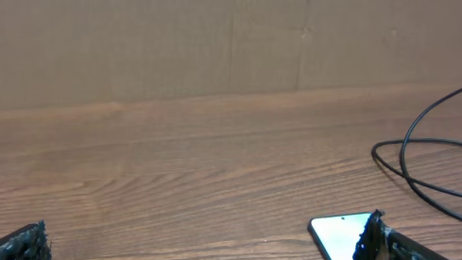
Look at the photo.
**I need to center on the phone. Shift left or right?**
right

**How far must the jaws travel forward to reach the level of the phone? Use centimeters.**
16.1 cm

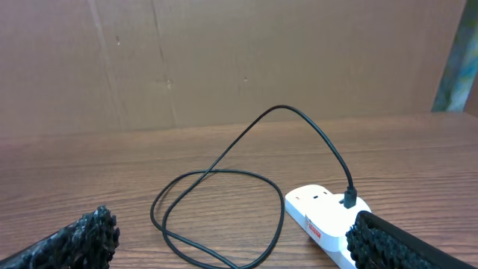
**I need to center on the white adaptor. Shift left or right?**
right

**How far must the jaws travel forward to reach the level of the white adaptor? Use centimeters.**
13.8 cm

